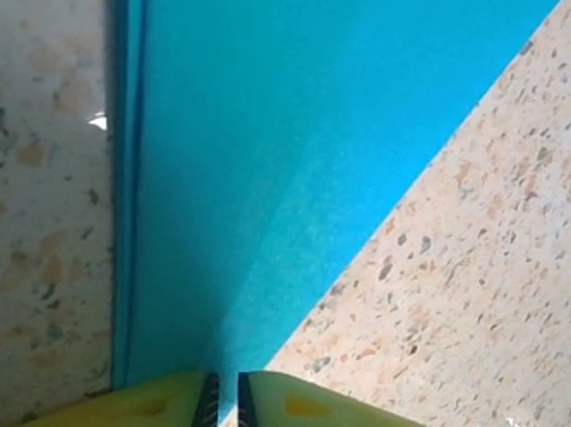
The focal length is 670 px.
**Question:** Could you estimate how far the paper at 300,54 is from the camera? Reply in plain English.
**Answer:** That's 7.8 cm.

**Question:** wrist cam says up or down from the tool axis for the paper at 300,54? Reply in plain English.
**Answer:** Go up to aim at the paper at 300,54.

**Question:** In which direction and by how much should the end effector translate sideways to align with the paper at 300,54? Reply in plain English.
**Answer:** 0.9 cm to the right or so.

